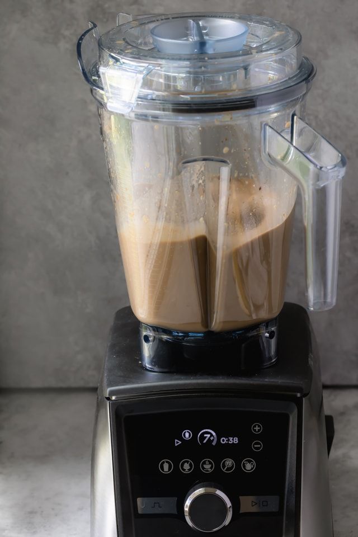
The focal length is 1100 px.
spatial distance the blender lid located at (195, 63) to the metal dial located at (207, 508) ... 37.6 cm.
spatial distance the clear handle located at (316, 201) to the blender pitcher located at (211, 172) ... 9.5 cm.
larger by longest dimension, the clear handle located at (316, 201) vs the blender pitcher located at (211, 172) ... The blender pitcher.
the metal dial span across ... 4.2 cm.
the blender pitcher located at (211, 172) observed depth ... 90.2 cm.
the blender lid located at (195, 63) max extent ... 18.2 cm.
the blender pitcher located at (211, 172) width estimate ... 18.5 cm.
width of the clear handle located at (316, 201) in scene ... 3.0 cm.
